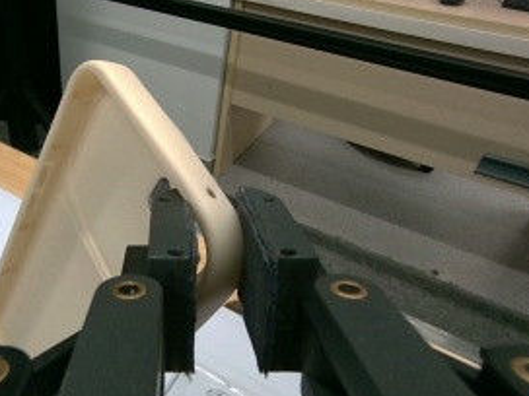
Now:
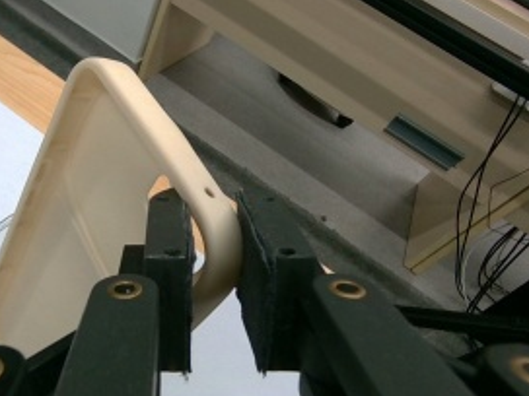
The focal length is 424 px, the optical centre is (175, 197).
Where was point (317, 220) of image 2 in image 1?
[429, 275]
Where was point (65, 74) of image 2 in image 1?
hidden
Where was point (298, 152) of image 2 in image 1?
[388, 208]
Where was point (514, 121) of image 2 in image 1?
out of view
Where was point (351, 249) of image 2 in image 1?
[477, 300]
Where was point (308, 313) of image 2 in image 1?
on the gripper
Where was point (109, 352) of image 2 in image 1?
on the gripper
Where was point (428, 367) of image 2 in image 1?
on the gripper
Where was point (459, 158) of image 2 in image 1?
out of view
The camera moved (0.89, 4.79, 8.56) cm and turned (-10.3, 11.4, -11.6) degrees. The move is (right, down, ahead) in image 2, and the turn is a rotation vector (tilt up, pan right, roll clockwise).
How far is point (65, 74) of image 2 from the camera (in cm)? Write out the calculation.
Match in image 1: hidden, so can't triangulate
Estimated depth ≈ 150.1 cm
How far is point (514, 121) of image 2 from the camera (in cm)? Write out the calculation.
Match in image 1: out of view, so can't triangulate
Estimated depth ≈ 102.6 cm
